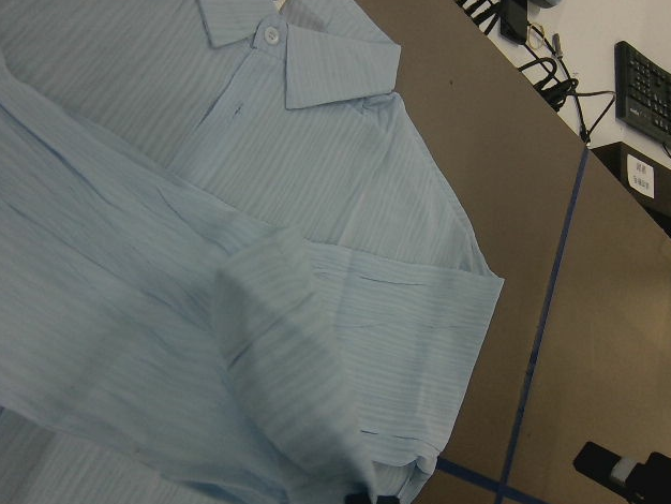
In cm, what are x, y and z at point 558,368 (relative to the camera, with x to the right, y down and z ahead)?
(23.9, 12.4, 53.0)

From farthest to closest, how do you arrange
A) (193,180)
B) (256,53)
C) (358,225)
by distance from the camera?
(358,225)
(256,53)
(193,180)

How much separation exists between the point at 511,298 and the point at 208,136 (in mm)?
331

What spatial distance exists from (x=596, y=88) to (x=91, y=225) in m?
0.829

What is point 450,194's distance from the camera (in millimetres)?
457

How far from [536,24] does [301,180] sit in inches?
22.43

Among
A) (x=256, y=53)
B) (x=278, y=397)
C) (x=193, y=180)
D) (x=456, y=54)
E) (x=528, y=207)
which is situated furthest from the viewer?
(x=528, y=207)

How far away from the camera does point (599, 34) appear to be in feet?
2.792

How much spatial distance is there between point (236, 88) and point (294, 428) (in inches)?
9.38

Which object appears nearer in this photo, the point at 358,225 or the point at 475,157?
the point at 358,225

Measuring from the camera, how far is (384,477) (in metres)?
0.382

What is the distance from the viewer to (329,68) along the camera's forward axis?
0.389 meters

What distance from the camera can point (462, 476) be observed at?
0.436 meters

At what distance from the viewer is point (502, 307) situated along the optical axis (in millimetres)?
487

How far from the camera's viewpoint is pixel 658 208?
760 mm

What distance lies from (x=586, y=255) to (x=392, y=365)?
0.319 metres

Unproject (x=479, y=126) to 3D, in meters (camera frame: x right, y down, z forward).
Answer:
(0.142, -0.124, 0.491)

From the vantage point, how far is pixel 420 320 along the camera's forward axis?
419 mm

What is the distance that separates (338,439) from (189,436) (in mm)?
119

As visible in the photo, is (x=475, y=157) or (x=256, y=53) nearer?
(x=256, y=53)

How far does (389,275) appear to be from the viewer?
15.98 inches

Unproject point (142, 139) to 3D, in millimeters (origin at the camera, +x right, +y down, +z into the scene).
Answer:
(-119, -69, 307)

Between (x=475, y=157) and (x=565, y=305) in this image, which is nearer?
(x=475, y=157)
